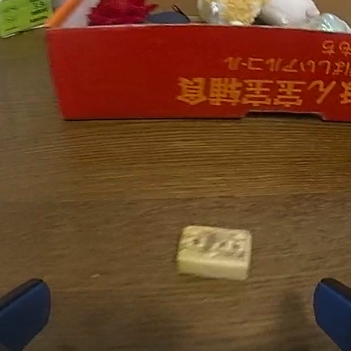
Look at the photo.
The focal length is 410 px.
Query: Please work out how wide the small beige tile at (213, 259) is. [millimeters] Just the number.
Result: 33
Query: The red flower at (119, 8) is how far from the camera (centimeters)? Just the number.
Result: 32.0
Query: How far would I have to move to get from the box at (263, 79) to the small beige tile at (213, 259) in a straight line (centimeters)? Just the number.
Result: 13.9
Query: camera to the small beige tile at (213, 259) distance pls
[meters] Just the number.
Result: 0.178
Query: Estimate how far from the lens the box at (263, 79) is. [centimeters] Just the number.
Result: 26.4
